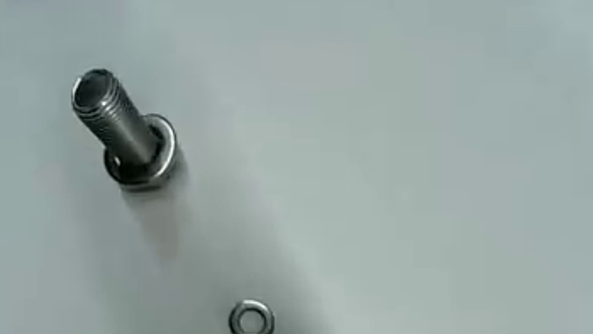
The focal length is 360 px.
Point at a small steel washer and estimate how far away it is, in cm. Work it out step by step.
Position in the image: (249, 306)
Edges: (229, 322), (273, 322)
Apparent span = 273 − 229 = 44 px
Actual span ≈ 1.9 cm
Depth = focal length × actual span ÷ apparent span = 360 × 1.9 ÷ 44 = 15.5 cm
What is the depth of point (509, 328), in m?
0.150
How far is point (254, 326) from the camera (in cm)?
15.0
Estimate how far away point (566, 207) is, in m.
0.167
